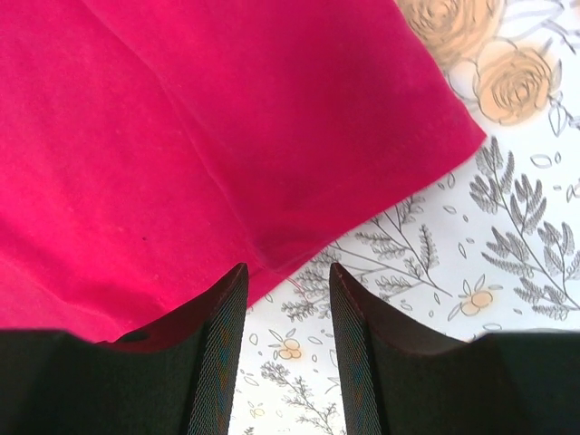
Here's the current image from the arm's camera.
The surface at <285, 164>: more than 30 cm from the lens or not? no
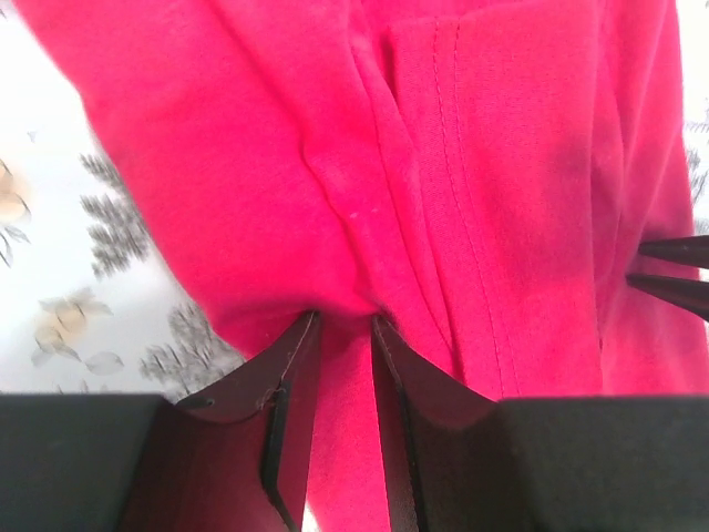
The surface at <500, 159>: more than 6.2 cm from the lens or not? yes
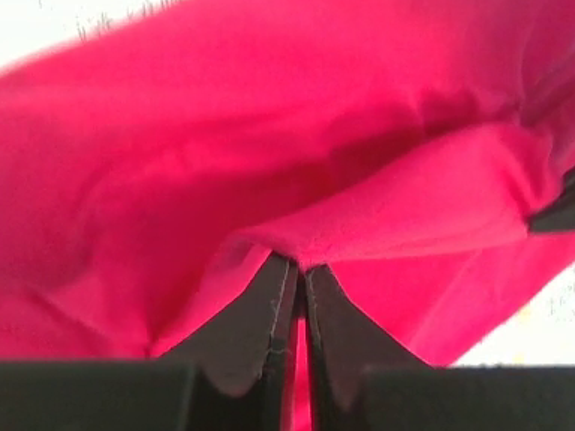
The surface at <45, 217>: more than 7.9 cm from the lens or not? yes
